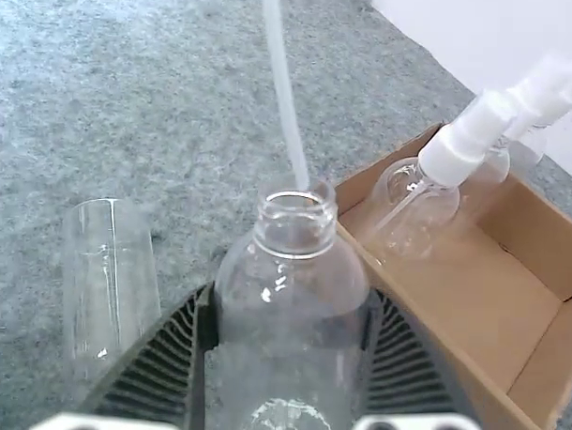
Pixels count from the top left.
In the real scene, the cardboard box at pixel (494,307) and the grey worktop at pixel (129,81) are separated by 31 cm, point to point.
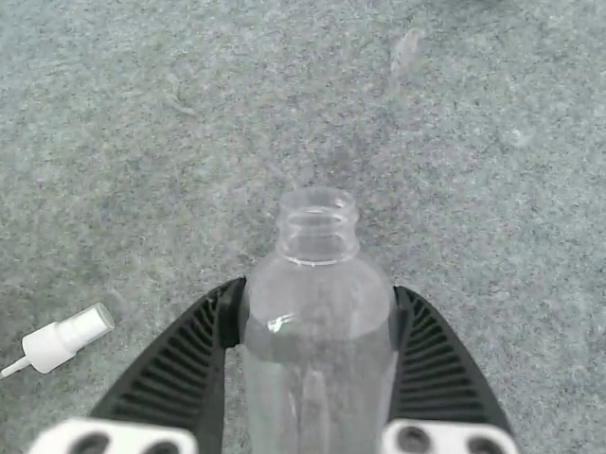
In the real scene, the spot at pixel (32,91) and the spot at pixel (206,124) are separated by 14 cm, point to point.
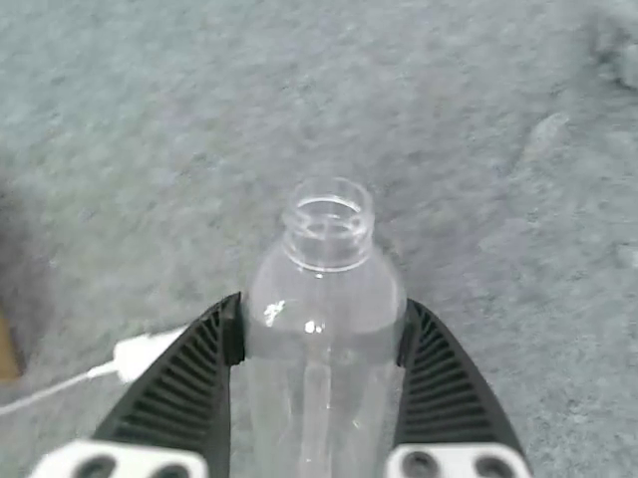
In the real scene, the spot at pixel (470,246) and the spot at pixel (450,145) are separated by 8 cm, point to point.
